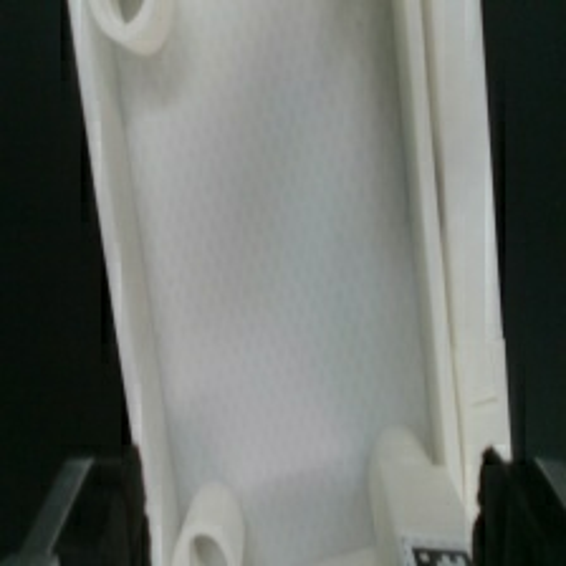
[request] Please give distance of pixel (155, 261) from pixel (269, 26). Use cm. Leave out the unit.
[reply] 9.0
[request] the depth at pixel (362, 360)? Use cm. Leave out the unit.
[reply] 20.6
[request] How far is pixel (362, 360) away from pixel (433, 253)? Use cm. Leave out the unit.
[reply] 5.0
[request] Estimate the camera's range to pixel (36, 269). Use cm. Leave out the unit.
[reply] 21.7
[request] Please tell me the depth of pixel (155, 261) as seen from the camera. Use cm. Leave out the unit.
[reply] 21.0
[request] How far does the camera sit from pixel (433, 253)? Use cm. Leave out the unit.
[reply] 17.5
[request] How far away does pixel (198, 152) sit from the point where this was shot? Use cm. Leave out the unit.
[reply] 20.4
